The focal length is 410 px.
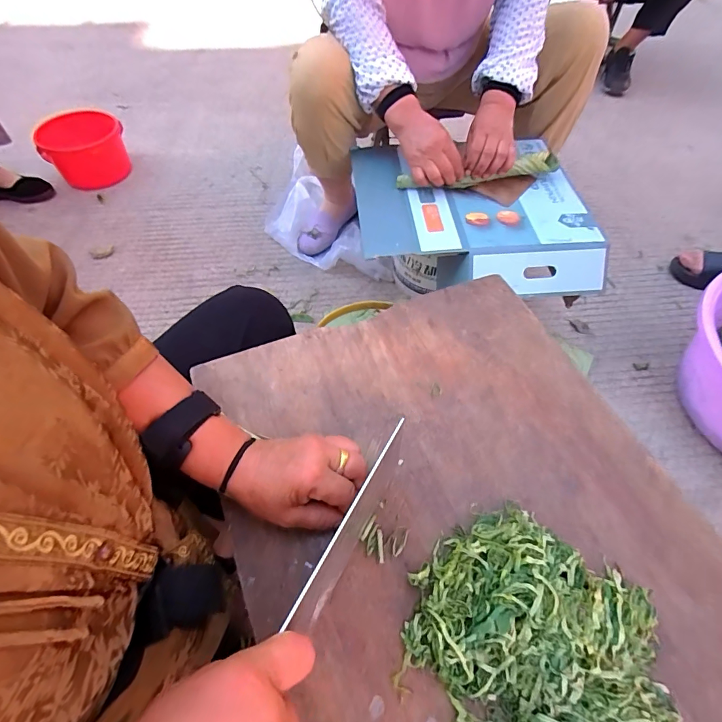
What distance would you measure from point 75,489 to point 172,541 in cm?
14.1

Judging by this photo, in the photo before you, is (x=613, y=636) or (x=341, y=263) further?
(x=341, y=263)

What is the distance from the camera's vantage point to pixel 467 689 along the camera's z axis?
29.3 cm

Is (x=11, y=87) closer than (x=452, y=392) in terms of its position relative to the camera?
No

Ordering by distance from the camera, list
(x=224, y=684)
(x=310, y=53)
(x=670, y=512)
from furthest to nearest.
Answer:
1. (x=310, y=53)
2. (x=670, y=512)
3. (x=224, y=684)

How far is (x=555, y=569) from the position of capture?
330mm

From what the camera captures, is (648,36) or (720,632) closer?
(720,632)

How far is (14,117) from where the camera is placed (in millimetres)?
1367

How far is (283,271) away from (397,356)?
0.671 m

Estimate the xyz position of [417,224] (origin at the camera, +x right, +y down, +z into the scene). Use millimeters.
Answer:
(103, -249, 750)

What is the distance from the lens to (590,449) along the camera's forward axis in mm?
407

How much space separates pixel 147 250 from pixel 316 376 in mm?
872

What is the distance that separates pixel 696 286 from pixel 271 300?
1079 millimetres

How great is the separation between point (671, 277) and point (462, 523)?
105.6 cm

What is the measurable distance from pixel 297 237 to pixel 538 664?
3.239 feet

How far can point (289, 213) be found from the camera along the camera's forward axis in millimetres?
1088

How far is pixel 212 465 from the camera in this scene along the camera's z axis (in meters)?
0.323

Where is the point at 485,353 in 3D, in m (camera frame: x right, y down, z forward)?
(0.142, -0.009, 0.469)

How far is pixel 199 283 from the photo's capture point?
1.030 meters

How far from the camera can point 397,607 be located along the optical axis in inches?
12.92

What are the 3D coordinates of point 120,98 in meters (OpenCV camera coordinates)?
(-0.879, -0.958, 1.501)

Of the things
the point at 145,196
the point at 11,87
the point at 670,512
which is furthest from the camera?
the point at 11,87

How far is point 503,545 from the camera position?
0.342 metres
